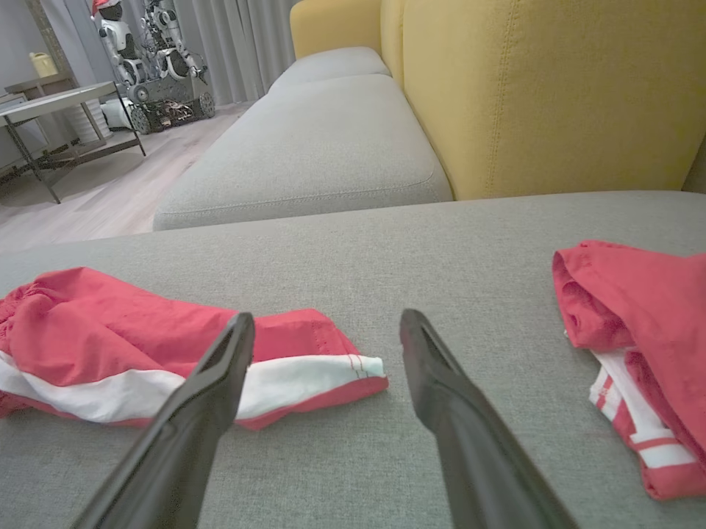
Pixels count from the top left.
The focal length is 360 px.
Query: Range to the yellow backrest at (557, 81)?
Result: 473mm from the camera.
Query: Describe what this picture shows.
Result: A gripper with two dark fingers is held over a grey and yellow sofa with red and white clothing lying on it, while a table and a wheeled robot stand in the room behind.
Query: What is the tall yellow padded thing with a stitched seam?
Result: It is the backrest of a sofa.
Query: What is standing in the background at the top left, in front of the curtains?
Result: It is a white and black robot on a wheeled base.
